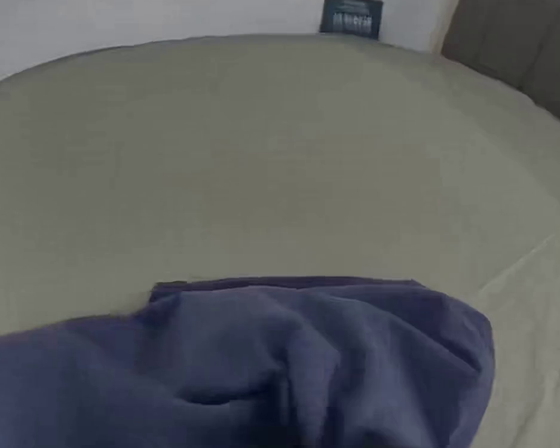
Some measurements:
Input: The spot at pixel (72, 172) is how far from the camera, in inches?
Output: That's 11.2 inches.
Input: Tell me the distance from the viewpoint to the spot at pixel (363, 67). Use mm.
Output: Depth: 588 millimetres.
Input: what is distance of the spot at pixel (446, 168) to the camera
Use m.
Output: 0.336 metres.
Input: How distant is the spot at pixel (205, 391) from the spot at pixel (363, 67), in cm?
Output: About 62.0 centimetres apart.
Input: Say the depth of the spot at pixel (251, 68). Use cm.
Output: 52.0 centimetres, roughly.
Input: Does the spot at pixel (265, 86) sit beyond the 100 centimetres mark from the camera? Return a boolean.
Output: false
